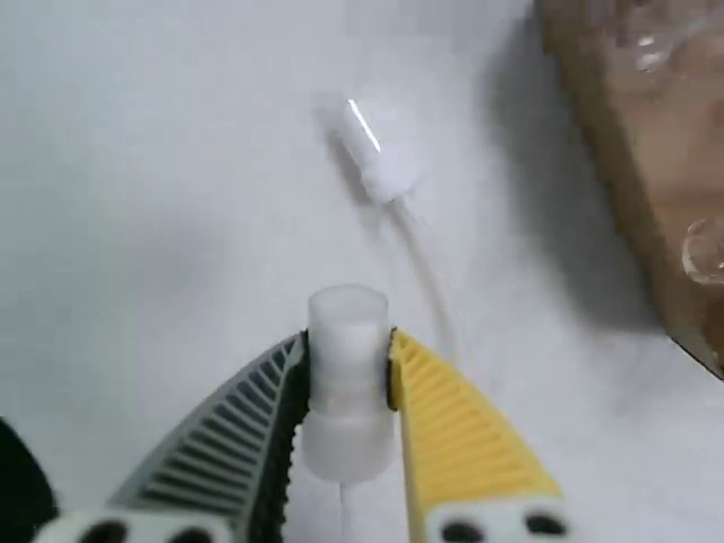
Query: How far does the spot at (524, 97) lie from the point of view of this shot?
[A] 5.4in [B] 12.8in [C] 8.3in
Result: C
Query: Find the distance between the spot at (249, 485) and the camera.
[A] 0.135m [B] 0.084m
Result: B
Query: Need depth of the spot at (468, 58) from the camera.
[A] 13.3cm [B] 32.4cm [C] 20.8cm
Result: C
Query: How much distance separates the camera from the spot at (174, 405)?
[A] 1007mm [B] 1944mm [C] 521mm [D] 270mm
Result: D
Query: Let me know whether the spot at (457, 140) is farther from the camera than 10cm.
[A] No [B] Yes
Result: B
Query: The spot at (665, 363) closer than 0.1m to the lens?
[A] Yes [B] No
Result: B
